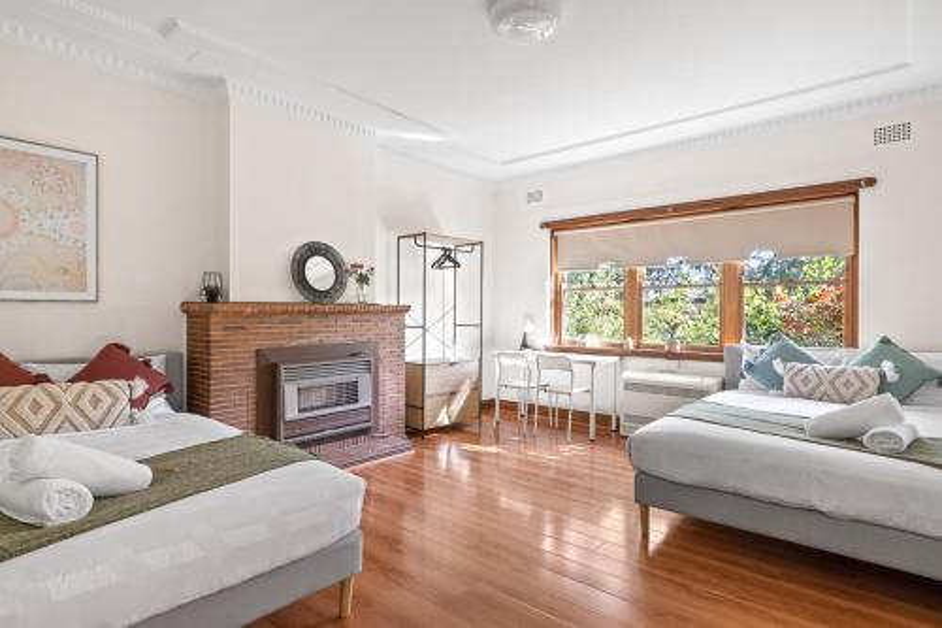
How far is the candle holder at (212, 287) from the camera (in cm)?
379.9
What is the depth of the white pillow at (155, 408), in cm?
320.9
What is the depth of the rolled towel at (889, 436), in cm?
244.3
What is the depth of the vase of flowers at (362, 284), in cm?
464.1
